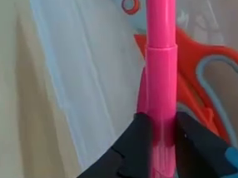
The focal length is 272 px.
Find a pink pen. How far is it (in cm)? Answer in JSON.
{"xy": [160, 3], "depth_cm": 8.8}
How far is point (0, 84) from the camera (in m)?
0.186
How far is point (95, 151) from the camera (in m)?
0.168
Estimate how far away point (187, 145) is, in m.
0.083
